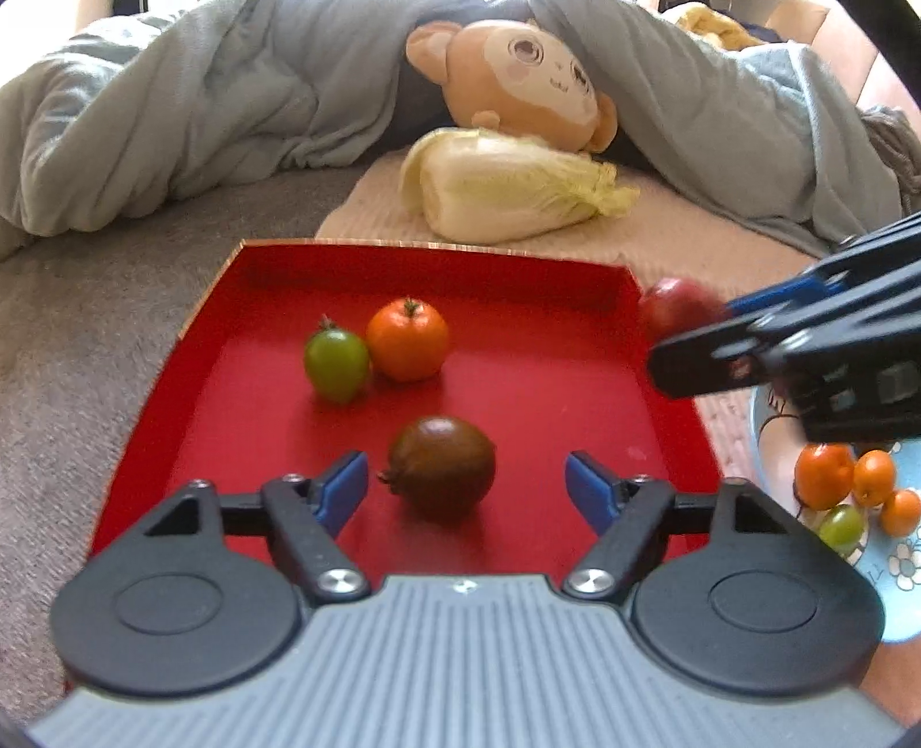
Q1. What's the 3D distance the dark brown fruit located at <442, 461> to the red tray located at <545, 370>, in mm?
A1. 100 mm

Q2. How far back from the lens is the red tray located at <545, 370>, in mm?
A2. 222 mm

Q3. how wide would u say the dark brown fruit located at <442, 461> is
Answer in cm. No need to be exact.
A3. 4 cm

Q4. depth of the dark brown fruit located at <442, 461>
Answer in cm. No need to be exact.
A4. 14 cm

